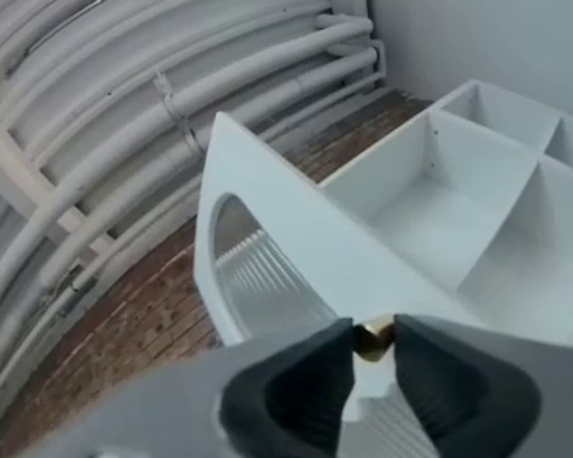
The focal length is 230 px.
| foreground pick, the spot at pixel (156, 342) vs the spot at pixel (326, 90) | The spot at pixel (156, 342). |
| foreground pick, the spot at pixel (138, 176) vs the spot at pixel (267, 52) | The spot at pixel (267, 52). |
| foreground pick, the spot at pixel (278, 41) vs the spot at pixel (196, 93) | The spot at pixel (196, 93). |
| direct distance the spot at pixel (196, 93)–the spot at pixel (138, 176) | 40.6 centimeters. |
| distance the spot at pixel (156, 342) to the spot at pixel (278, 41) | 142.5 centimeters. |
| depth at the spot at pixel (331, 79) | 94.5 centimeters. |
